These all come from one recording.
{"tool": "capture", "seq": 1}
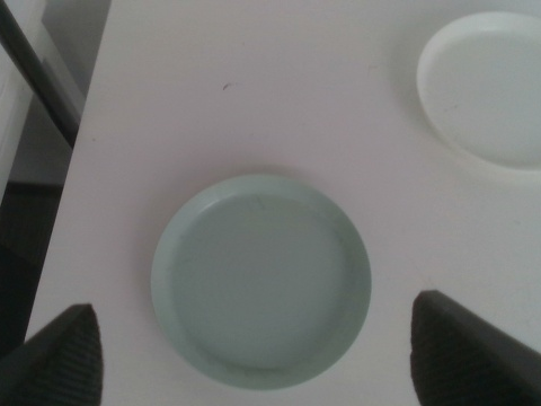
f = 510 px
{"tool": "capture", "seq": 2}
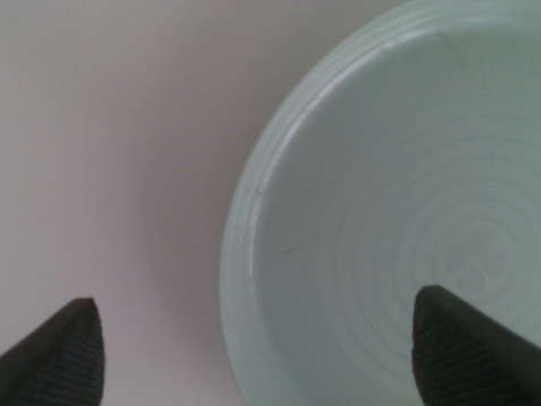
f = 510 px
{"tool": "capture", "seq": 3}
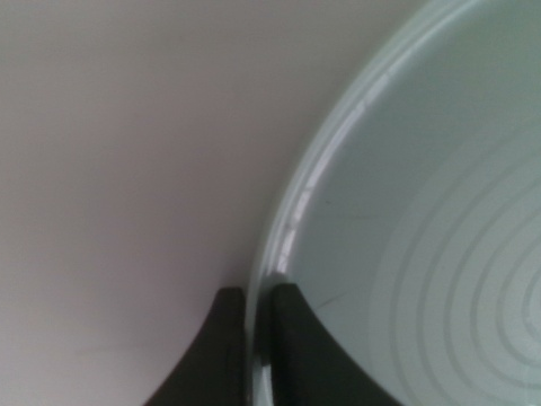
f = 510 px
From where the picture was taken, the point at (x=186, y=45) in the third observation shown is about 96 mm away.
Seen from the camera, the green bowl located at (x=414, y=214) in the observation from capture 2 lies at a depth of 187 mm.
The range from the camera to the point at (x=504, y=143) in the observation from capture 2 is 185 mm.
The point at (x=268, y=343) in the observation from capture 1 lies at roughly 426 mm from the camera.
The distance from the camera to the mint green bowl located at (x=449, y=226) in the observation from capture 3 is 117 mm.
